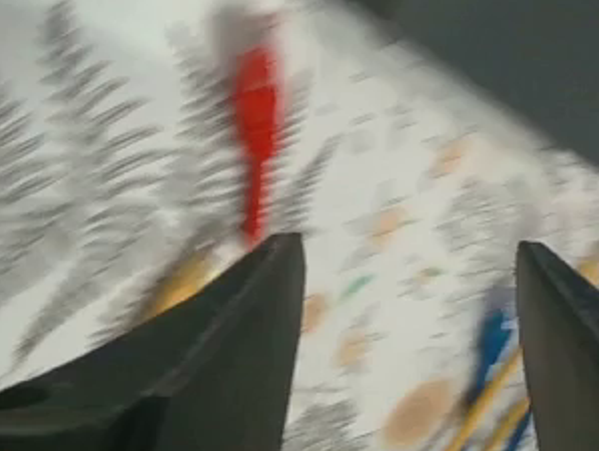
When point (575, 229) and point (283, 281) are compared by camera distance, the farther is point (575, 229).
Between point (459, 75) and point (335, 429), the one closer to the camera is point (459, 75).
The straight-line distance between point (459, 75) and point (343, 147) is 5 cm.
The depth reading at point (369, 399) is 34 cm.
